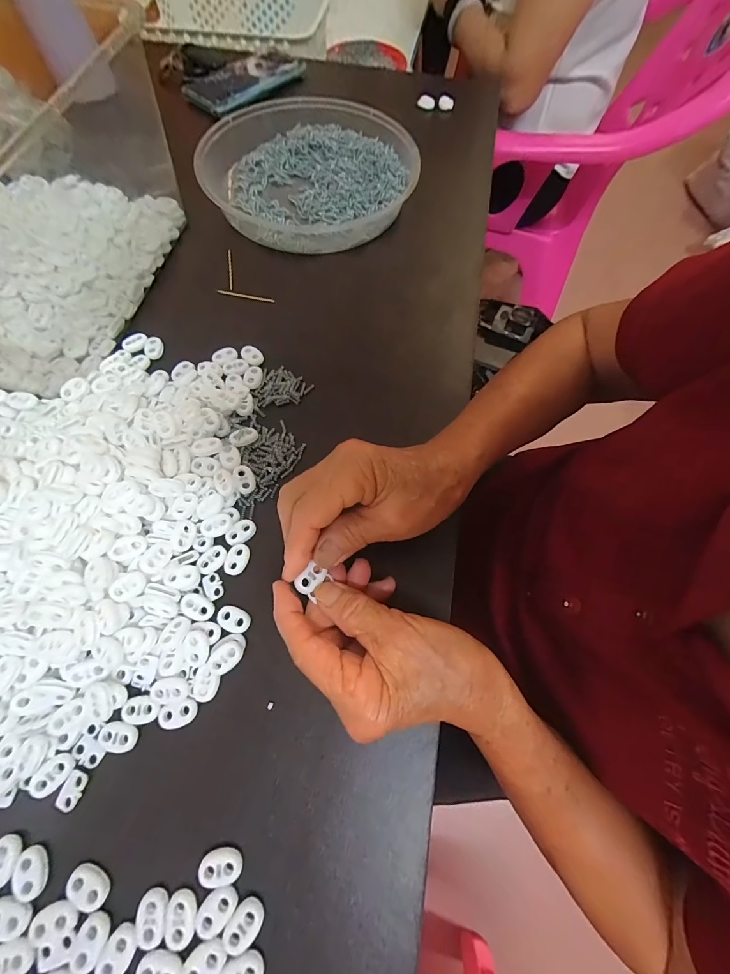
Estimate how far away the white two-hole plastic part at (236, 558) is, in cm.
26.1
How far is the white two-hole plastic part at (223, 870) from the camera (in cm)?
19.9
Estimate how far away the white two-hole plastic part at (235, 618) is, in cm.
24.6
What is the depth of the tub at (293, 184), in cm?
40.8
